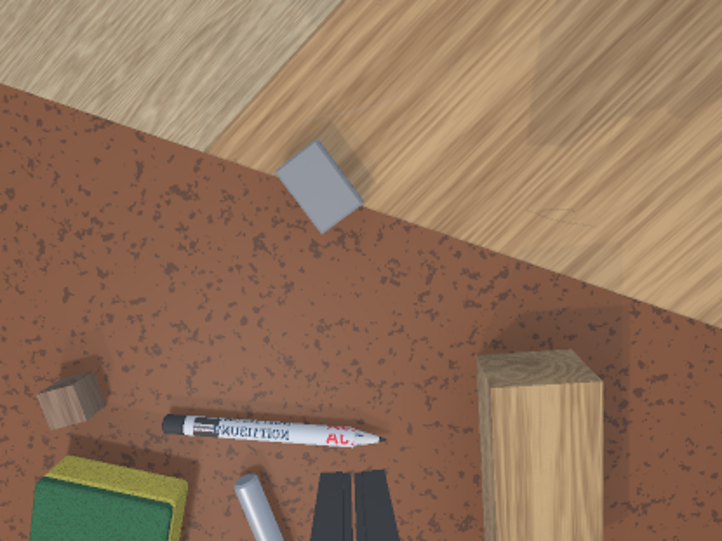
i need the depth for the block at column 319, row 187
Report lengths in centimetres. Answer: 25.2 cm
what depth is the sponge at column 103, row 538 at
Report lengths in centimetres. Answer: 27.5 cm
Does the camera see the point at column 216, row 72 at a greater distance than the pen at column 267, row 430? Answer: Yes
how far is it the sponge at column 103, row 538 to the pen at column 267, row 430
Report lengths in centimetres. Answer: 9.2 cm
